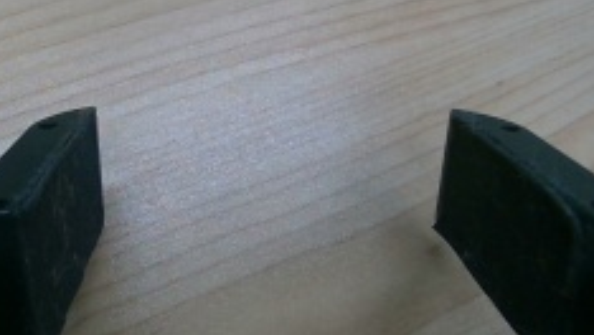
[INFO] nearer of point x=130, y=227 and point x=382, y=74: point x=130, y=227
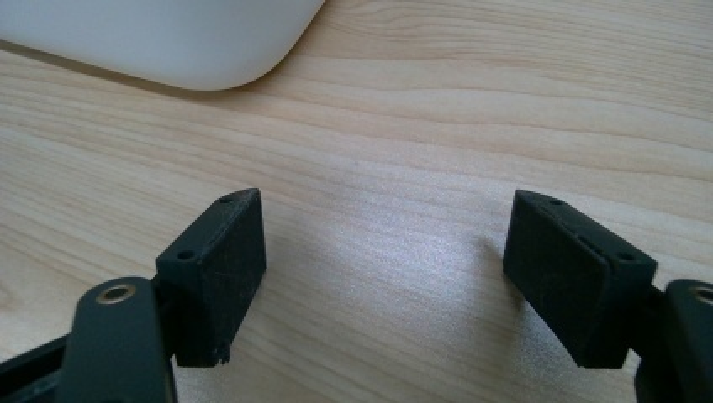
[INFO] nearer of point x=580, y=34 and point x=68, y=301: point x=68, y=301
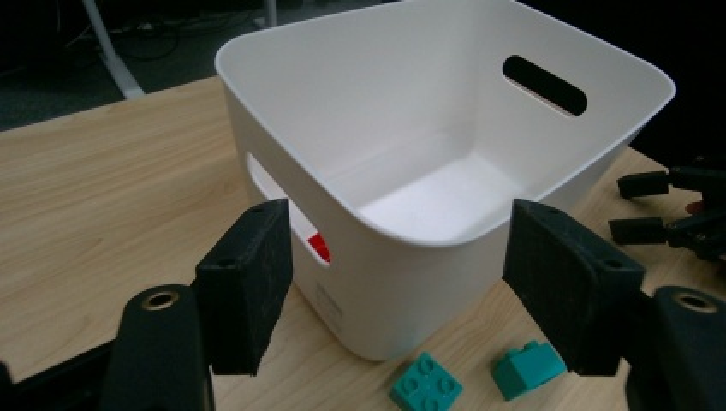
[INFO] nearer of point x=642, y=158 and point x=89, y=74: point x=642, y=158
